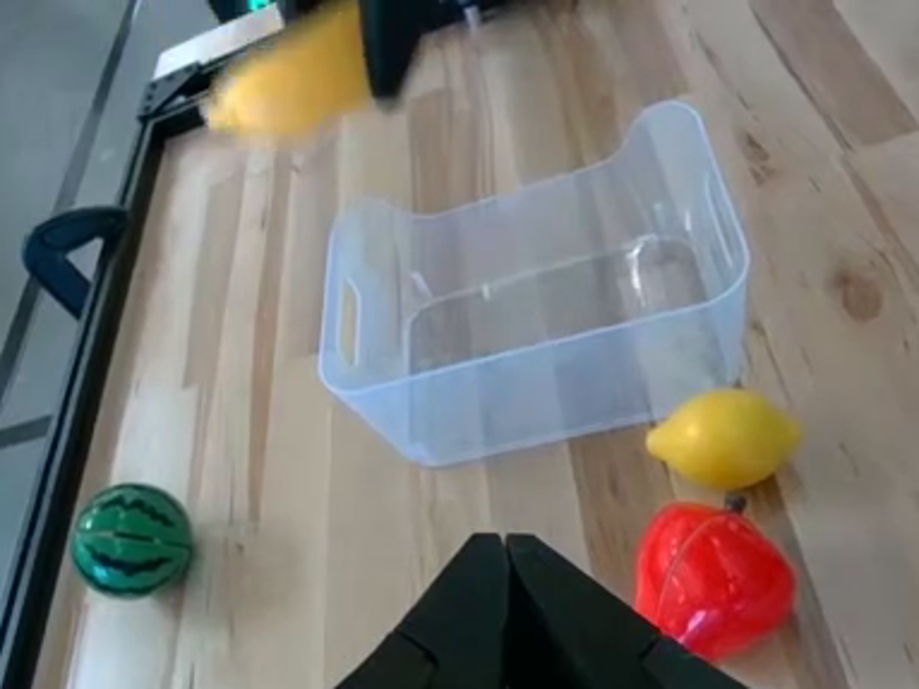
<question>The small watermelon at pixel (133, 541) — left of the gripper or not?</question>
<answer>yes</answer>
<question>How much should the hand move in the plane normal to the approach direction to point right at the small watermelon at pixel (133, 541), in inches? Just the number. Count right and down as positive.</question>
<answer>(-6.8, 5.1)</answer>
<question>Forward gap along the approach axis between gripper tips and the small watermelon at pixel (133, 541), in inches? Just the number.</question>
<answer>10.3</answer>
